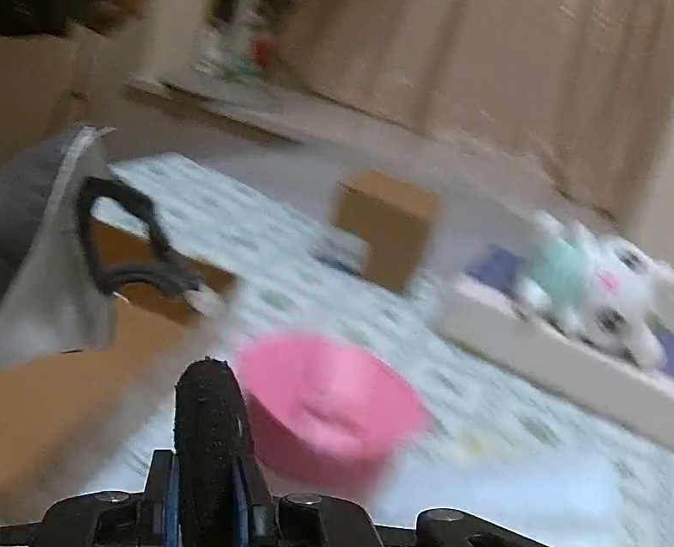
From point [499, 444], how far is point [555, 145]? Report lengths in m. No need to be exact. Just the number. 1.9
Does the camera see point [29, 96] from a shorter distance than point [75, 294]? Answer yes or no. No
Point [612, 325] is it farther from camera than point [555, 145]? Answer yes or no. No
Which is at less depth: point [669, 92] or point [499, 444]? point [499, 444]
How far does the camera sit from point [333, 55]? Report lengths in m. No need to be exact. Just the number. 2.4
